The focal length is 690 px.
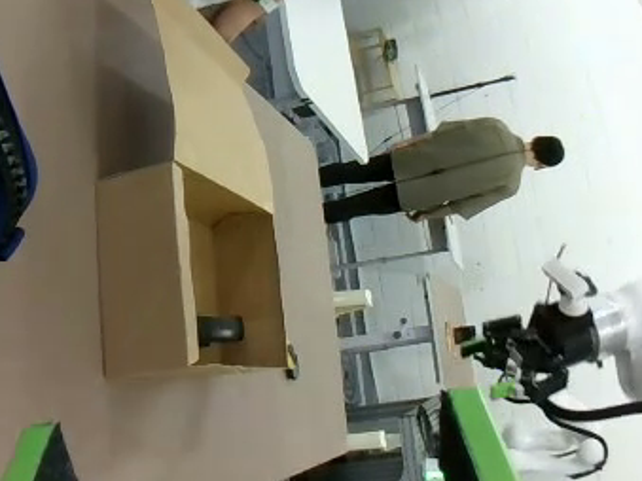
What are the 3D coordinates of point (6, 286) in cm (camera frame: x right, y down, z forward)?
(-23.1, 3.5, 46.9)

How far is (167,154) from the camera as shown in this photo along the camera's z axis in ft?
2.458

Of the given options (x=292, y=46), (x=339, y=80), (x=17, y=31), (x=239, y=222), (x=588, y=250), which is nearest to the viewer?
(x=17, y=31)

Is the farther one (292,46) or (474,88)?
(474,88)

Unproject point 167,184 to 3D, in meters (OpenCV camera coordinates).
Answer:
(-0.131, -0.048, 0.579)

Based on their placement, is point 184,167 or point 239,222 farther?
point 239,222

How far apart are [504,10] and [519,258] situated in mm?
1729

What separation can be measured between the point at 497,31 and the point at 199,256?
166.14 inches

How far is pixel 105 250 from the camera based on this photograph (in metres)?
0.589

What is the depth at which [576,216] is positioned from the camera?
4125 millimetres

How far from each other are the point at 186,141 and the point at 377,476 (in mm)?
2293

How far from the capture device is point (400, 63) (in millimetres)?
4737

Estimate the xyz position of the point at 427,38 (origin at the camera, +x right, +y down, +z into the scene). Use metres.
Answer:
(0.770, -1.416, 4.692)

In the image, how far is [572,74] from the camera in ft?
13.983

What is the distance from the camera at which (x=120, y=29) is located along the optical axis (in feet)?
2.252

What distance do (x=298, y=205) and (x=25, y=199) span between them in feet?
2.639

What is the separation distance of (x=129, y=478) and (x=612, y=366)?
392.7cm

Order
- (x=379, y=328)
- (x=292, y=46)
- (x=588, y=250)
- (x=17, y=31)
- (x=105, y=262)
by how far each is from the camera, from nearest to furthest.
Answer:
(x=17, y=31) → (x=105, y=262) → (x=292, y=46) → (x=588, y=250) → (x=379, y=328)

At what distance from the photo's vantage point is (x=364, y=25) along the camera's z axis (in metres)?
4.899

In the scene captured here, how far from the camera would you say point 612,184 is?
4.074m

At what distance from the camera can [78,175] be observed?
58.2 centimetres

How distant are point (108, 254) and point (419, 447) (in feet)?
7.411

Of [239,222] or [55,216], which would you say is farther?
[239,222]
